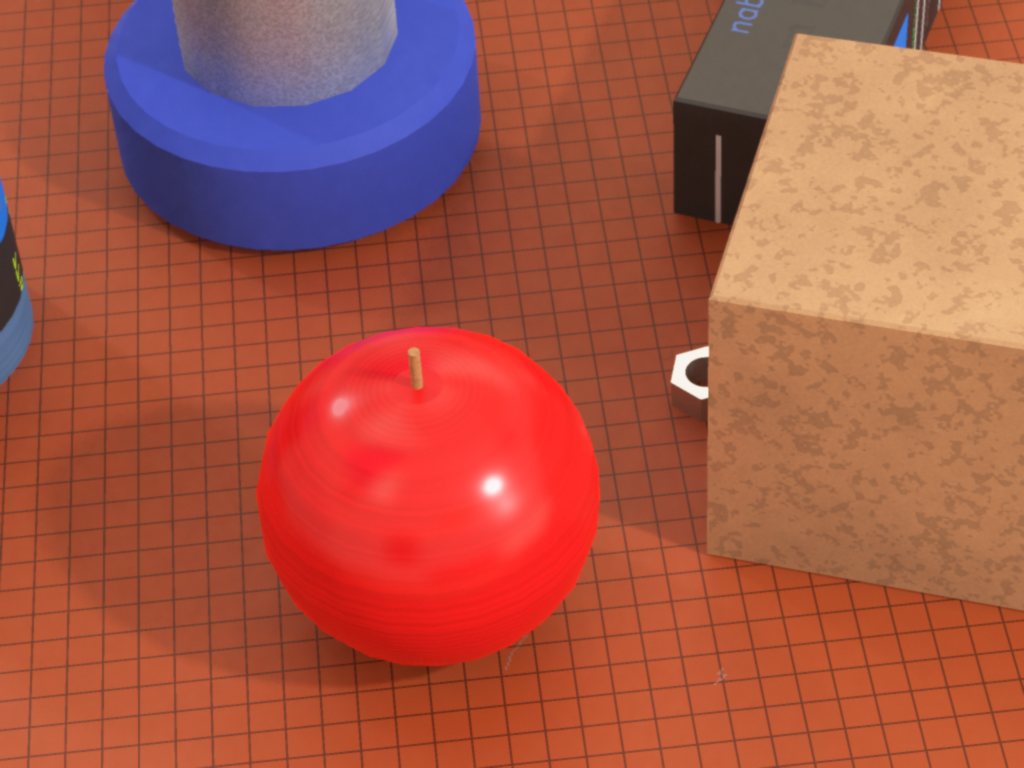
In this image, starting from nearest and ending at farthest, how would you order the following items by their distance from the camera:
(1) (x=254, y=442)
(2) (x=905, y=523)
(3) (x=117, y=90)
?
(2) (x=905, y=523)
(1) (x=254, y=442)
(3) (x=117, y=90)

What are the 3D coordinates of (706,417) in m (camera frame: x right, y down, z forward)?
(0.047, 0.008, 0.655)

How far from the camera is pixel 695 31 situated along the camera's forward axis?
762 millimetres

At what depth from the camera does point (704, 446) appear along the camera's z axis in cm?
65.1

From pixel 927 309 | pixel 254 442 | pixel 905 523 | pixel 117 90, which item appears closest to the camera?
pixel 927 309

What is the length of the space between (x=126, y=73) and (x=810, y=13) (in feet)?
0.589

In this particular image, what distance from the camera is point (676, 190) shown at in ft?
2.304

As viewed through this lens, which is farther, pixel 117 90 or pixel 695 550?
pixel 117 90

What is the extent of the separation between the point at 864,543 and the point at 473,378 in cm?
10.1

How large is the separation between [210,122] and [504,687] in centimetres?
17.7

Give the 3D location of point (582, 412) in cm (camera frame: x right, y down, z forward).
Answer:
(1.7, 0.7, 66.1)

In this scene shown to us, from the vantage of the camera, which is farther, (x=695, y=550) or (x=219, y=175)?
(x=219, y=175)

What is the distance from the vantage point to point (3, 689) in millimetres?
609

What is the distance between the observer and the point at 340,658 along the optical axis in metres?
0.611

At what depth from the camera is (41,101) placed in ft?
2.474

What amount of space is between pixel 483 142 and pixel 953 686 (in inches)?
8.55

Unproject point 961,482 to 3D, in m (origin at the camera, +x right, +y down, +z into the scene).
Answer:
(0.098, 0.021, 0.586)

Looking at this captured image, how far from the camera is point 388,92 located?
0.695 metres

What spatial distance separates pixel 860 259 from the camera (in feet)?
1.878

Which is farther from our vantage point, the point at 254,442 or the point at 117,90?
the point at 117,90

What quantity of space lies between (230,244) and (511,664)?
156 mm

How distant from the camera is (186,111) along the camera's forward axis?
2.275ft

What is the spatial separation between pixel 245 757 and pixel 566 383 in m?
0.133
